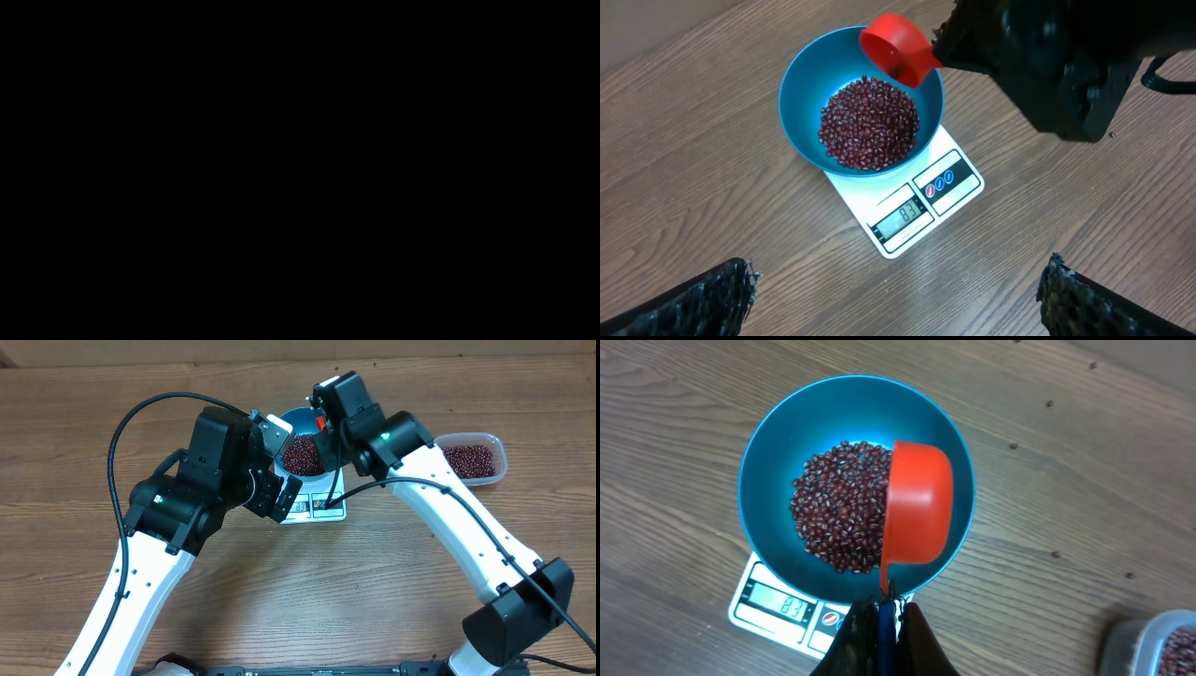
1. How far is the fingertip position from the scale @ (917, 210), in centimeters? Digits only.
26.5
